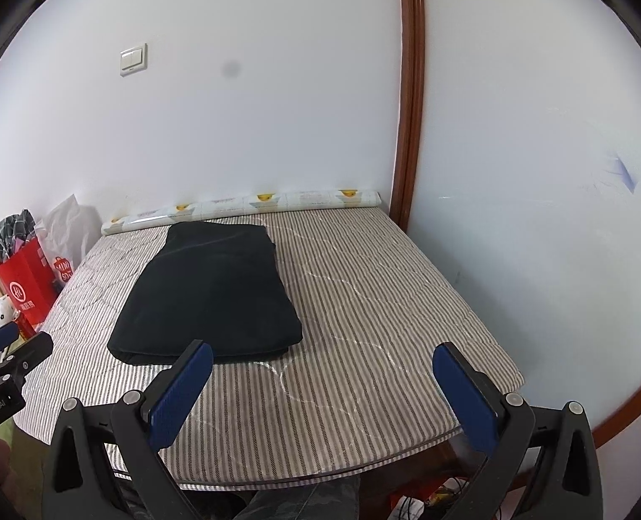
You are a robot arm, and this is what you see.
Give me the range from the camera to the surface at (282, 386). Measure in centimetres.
Around 29.8 cm.
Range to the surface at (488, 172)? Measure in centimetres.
Around 48.5 cm.
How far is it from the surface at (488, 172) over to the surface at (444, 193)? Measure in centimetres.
Around 17.2 cm.
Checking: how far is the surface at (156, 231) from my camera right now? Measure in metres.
Around 0.620 m.
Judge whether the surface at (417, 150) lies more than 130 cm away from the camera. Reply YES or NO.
NO.
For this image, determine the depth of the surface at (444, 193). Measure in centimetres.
Around 65.1 cm.
